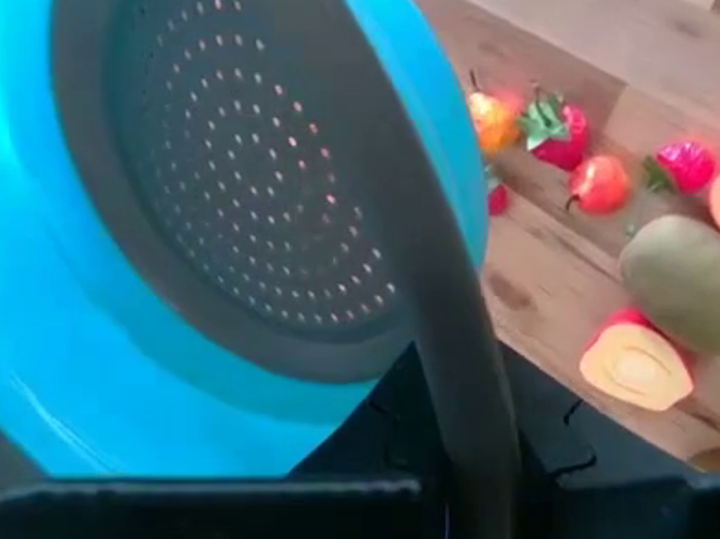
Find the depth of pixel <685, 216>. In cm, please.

28.6 cm.

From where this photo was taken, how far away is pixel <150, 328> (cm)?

19.7 cm.

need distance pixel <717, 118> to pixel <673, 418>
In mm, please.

171 mm.

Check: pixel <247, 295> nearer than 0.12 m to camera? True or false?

False.

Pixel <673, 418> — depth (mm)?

331 mm.

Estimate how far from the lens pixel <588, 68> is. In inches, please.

11.8 in.

